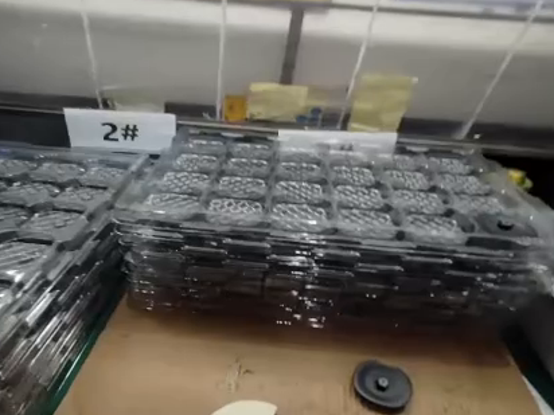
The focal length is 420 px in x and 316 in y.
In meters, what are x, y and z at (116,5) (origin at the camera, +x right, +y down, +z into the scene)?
(-0.246, -0.409, 0.601)

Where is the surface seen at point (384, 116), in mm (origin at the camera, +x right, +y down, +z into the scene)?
(183, -212, 743)

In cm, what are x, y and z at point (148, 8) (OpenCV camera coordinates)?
(-19.6, -39.8, 60.1)

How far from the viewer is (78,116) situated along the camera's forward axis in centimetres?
75.4

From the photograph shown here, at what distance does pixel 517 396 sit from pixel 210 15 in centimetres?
77.3

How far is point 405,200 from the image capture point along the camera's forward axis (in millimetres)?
551

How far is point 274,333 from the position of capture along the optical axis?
540 mm

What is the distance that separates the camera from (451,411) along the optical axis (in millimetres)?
472

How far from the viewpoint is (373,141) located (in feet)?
2.35

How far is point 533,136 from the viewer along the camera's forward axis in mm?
778

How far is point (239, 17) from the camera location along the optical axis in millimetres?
619

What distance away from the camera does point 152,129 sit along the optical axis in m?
0.76

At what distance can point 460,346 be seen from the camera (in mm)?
552
